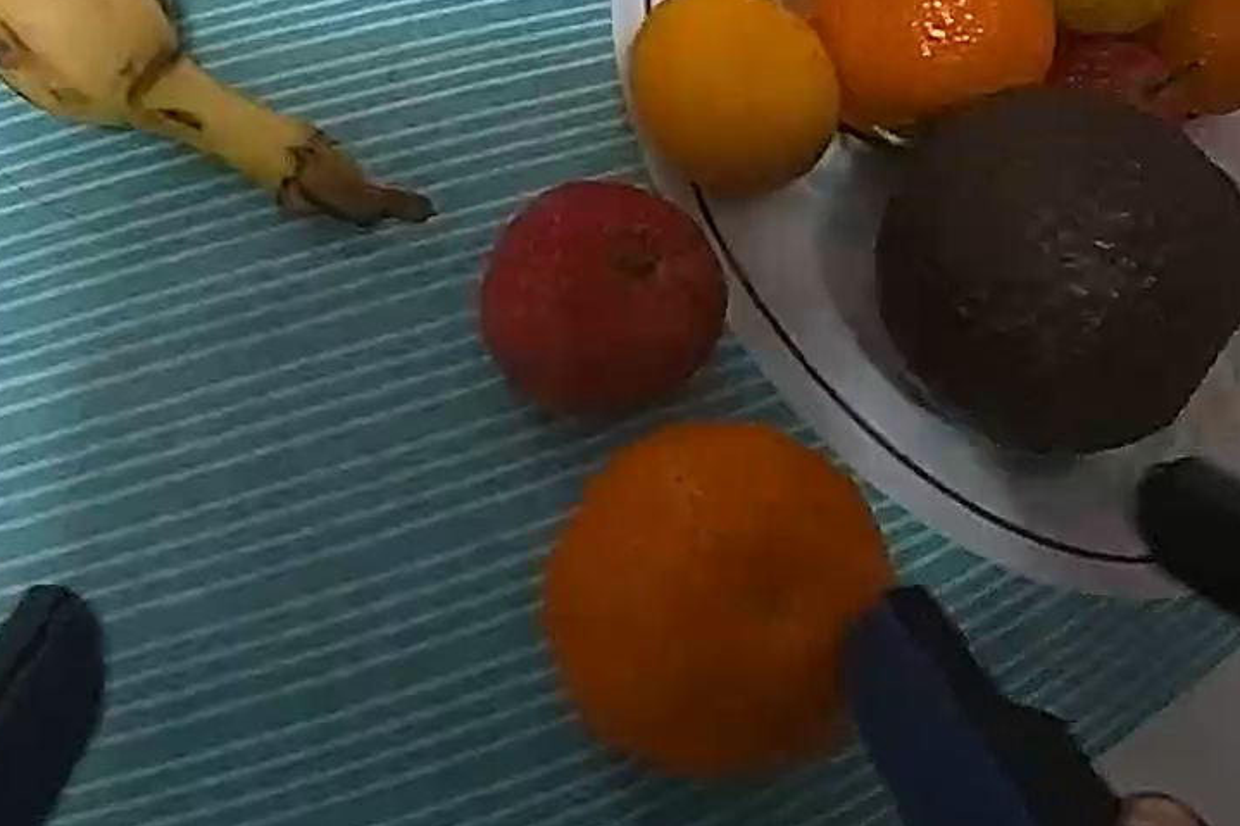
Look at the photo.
1. Relative to the small red fruit at pixel 602,290, where is the round orange fruit at pixel 707,578 along the camera's left/right, up/down and forward/back axes?
Options: right: 9 mm, then down: 33 mm, then back: 22 mm | right: 9 mm, then up: 33 mm, then back: 22 mm
right: 9 mm, then down: 33 mm, then back: 22 mm
2. The small red fruit at pixel 602,290 wider than 60 mm?
Options: Yes | No
No
